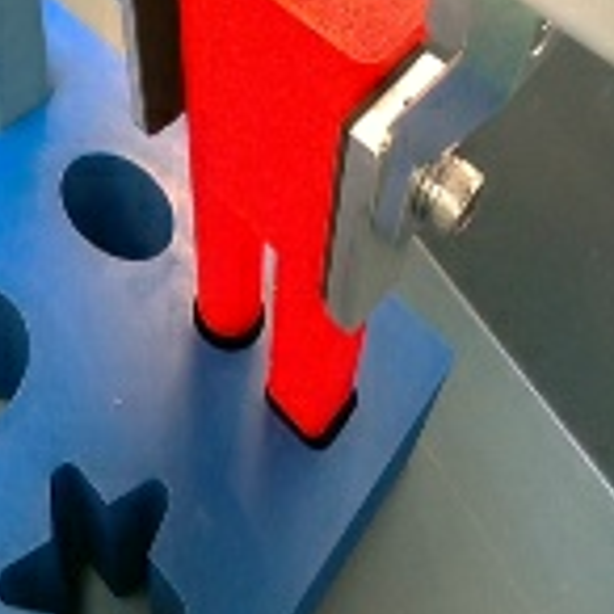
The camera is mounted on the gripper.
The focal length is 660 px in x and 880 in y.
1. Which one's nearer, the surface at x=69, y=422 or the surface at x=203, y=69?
The surface at x=203, y=69, by the look of it.
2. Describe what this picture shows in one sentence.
A red piece held between metal gripper fingers is fitted into holes in a blue board that also has other cut-out shapes, on a grey surface.
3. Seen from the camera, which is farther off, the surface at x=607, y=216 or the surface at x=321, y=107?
The surface at x=607, y=216 lies farther out.
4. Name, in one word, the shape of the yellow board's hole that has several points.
Star (the board is blue)
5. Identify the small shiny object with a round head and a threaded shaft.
It is a metal bolt.
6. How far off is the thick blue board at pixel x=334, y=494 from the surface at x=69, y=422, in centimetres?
~7.5 centimeters
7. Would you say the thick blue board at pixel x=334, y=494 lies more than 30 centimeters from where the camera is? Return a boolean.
false
